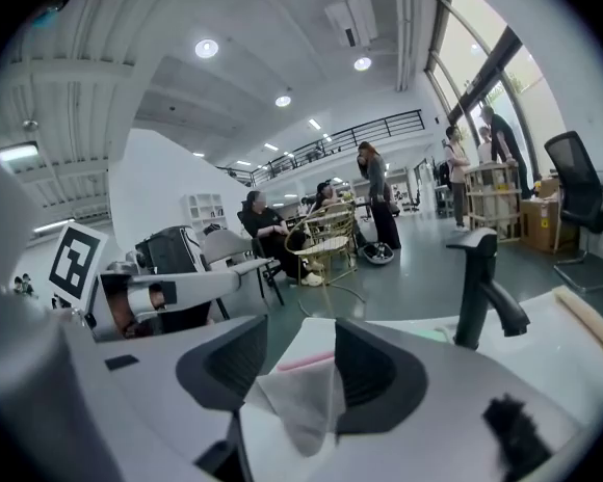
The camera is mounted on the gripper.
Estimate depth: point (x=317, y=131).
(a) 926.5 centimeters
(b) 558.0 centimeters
b

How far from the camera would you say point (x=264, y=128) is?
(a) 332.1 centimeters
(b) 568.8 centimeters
b

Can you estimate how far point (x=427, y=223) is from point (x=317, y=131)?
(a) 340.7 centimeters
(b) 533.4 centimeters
b

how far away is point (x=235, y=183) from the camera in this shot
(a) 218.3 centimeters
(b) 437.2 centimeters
b

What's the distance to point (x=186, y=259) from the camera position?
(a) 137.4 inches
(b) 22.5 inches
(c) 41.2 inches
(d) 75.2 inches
d

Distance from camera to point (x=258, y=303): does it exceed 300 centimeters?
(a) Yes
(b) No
b

